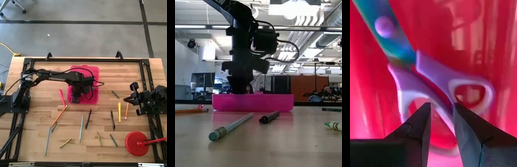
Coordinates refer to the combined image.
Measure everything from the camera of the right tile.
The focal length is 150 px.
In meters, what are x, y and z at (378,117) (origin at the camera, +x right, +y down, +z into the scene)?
(-0.052, 0.031, 0.139)

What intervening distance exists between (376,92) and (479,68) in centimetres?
8.9

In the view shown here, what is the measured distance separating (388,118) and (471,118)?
0.285ft

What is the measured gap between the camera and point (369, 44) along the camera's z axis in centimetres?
11.6

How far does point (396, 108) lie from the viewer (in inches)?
5.33

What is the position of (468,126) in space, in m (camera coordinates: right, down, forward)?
(0.017, 0.022, 0.075)

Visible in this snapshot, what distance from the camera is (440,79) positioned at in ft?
0.381

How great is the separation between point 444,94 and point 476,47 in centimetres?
4.4

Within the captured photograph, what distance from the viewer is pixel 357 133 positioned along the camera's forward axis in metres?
0.142

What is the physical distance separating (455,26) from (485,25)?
2.1 cm

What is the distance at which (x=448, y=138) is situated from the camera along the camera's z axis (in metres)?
0.134

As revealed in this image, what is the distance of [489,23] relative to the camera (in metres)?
0.109

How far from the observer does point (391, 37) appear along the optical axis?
4.14 inches

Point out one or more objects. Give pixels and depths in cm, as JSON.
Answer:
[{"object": "purple scissors", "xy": [440, 100], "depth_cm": 12.0}, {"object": "purple-handled scissors", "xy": [417, 64], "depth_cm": 11.2}]

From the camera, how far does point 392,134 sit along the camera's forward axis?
63 millimetres

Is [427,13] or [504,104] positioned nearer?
[427,13]

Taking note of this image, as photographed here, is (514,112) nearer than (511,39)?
No
